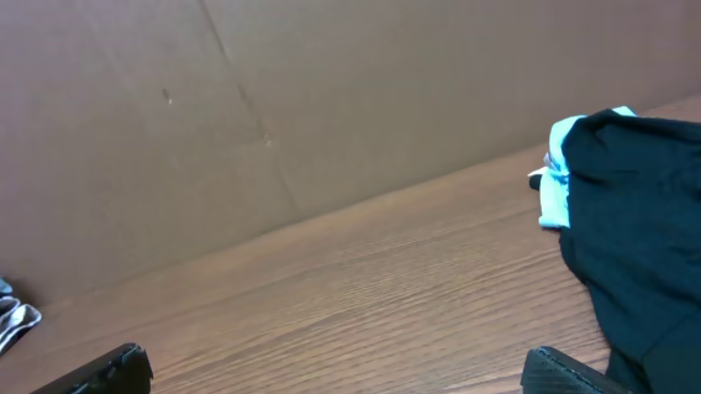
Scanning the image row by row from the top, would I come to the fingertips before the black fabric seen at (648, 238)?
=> No
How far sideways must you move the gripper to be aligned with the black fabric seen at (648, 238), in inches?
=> Right: 9.6 in
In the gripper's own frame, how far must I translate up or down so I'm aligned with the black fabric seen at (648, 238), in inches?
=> Down: 2.8 in
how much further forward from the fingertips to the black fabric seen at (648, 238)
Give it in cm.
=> Approximately 20.7 cm
